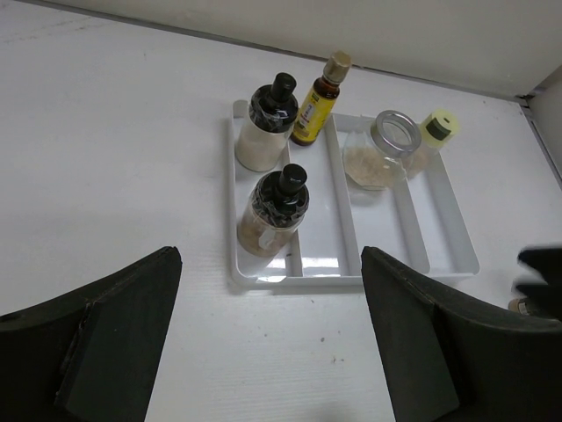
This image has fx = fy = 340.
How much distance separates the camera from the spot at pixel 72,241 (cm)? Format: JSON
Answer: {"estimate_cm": 37.7}
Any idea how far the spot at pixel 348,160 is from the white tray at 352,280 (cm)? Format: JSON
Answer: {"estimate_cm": 17.8}
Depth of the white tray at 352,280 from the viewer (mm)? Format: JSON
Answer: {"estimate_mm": 435}
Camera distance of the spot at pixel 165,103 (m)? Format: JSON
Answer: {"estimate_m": 0.494}
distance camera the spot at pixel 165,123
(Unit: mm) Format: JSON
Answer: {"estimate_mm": 479}
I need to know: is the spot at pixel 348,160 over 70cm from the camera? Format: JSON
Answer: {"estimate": false}
